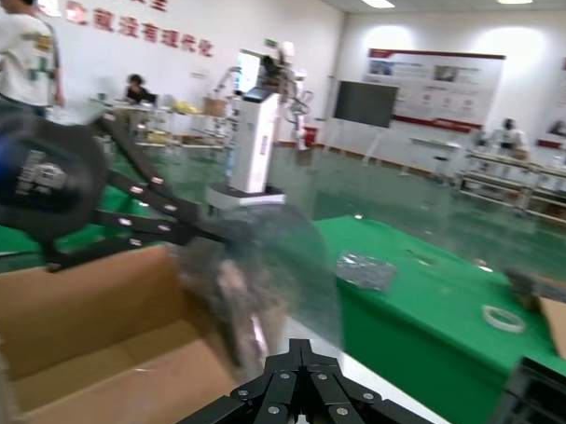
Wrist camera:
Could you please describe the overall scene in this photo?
This is a large indoor workspace with a shiny green floor, white walls and several work tables. Robotic equipment stands around the room, and a black gripper arm is close to the camera near an open box and a green-covered table. A few people are in the background, and there are red characters and posters on the walls.
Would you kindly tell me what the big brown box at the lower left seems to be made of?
It seems to be made of cardboard.
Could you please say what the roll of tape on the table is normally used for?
Sticking or sealing things
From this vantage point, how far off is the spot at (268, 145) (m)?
Its depth is about 3.28 m.
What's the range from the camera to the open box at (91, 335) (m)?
The camera is 0.55 m from the open box at (91, 335).
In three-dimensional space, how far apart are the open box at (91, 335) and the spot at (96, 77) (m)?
My estimate is 5.49 m.
